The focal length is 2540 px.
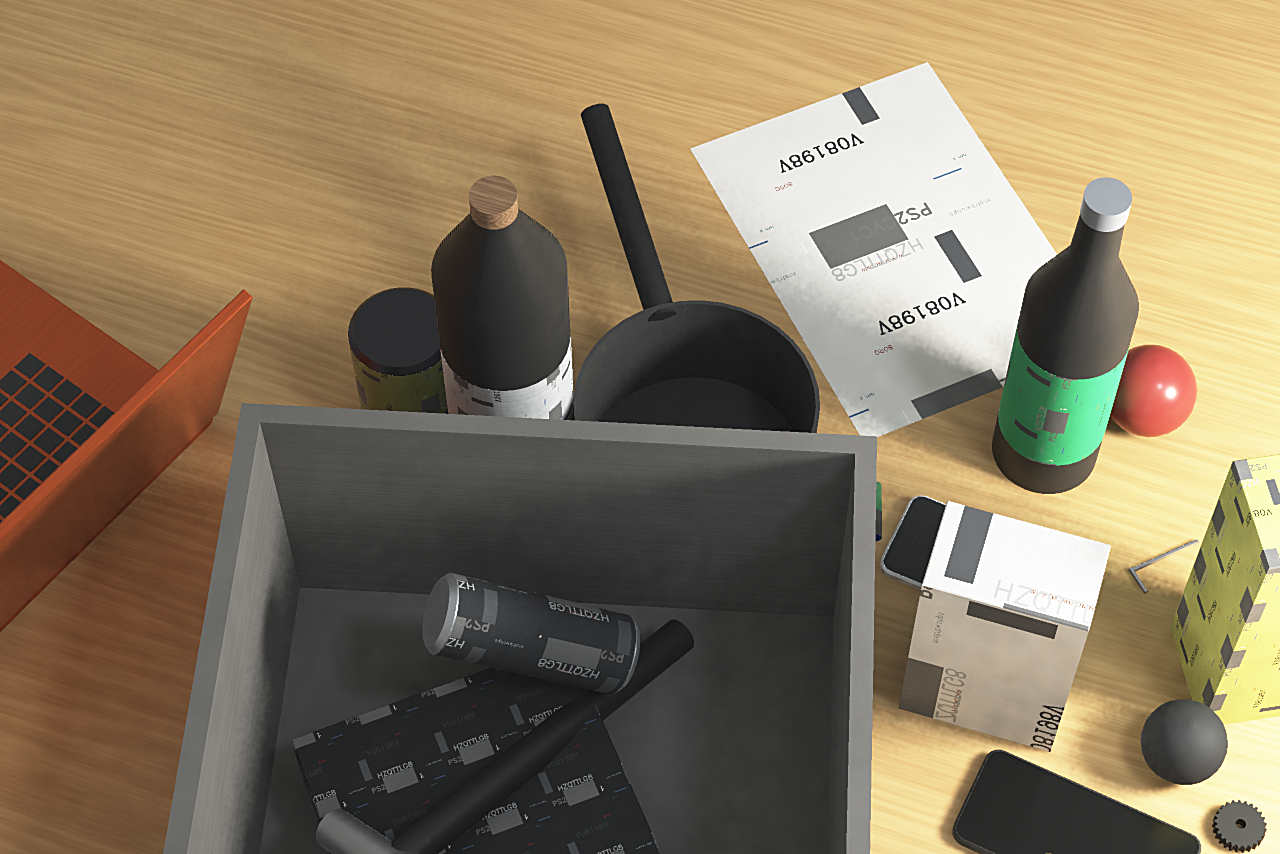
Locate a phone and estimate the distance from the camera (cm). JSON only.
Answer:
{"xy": [1055, 816], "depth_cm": 168.0}

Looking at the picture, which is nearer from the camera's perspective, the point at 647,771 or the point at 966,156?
the point at 647,771

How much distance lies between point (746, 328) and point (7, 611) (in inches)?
21.58

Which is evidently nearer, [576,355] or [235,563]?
[235,563]

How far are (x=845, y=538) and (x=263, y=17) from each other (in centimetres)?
72.5

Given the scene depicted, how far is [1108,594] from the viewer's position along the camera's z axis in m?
1.777

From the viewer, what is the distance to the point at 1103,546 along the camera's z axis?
1.595m

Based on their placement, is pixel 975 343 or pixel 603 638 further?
pixel 975 343

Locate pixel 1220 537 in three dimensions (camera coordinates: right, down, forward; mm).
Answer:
(370, 70, 1620)

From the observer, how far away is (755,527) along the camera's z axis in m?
1.667

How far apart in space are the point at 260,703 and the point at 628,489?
27.6cm

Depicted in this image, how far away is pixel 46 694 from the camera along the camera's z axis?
1.738m

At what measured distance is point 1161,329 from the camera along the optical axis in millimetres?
1896

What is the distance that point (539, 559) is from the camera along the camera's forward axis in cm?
172.2

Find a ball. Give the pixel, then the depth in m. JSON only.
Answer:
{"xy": [1184, 742], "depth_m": 1.658}

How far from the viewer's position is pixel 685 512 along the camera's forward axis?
1.656 metres

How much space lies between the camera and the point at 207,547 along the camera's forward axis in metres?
1.799

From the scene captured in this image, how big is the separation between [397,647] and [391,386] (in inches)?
7.10

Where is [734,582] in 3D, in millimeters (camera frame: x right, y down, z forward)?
(64, 106, 1732)
